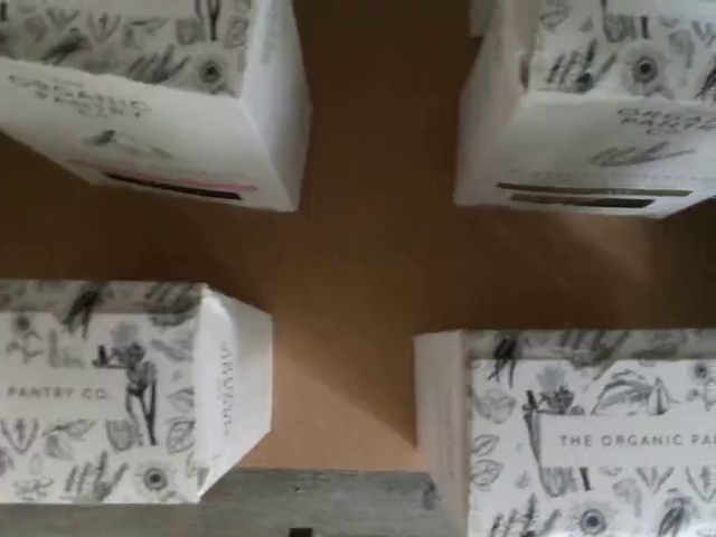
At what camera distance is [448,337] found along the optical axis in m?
0.23

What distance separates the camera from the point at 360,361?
1.252ft

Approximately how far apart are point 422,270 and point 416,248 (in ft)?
0.04

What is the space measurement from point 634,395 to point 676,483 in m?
0.03

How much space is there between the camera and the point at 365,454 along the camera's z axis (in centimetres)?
37.7

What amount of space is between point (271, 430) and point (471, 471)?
0.20 m

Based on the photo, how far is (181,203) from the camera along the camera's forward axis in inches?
15.19

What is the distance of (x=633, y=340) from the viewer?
20.0 centimetres

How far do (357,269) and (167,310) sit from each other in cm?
19.8

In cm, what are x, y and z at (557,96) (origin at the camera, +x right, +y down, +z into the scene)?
(6.2, -6.0, 22.2)

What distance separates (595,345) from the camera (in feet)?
0.66

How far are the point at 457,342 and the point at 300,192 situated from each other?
0.21m

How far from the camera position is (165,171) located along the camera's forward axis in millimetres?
312

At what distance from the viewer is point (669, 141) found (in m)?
0.26

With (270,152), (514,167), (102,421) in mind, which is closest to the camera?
(102,421)

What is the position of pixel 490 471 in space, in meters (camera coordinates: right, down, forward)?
(0.035, 0.055, 0.195)

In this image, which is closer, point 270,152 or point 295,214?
point 270,152

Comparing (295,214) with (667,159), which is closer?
(667,159)

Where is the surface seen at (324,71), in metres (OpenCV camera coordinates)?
(-0.025, -0.123, 0.399)

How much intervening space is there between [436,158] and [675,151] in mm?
150

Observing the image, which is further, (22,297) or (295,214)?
(295,214)

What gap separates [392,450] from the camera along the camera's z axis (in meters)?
0.38

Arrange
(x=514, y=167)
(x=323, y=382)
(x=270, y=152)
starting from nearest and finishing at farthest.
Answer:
(x=270, y=152) → (x=514, y=167) → (x=323, y=382)
